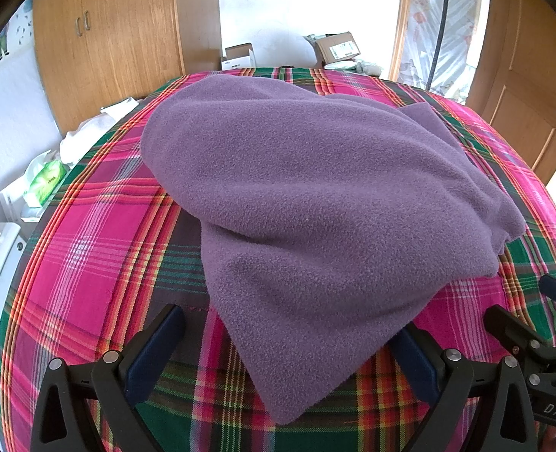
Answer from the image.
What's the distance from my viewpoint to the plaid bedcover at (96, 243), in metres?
I'd say 0.141 metres.
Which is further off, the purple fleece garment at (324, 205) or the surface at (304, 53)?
The surface at (304, 53), by depth.
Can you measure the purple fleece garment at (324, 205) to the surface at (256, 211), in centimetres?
Roughly 2.5 centimetres in a straight line.
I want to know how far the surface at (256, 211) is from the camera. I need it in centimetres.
Roughly 8.9 centimetres from the viewpoint.
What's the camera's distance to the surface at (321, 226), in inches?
I'd say 3.2 inches.
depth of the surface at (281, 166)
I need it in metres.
It's about 0.098 metres away.
